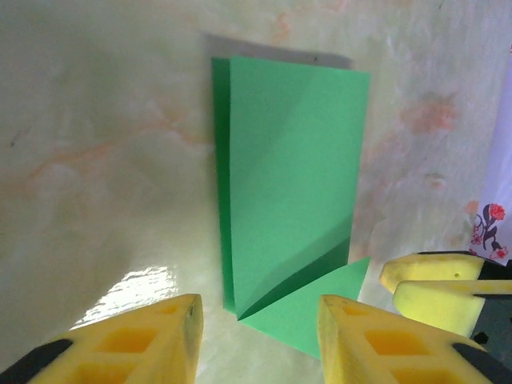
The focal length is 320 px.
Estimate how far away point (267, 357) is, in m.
0.166
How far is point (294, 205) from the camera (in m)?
0.147
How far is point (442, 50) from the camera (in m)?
0.278
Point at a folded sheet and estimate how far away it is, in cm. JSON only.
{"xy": [288, 176], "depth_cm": 13.9}
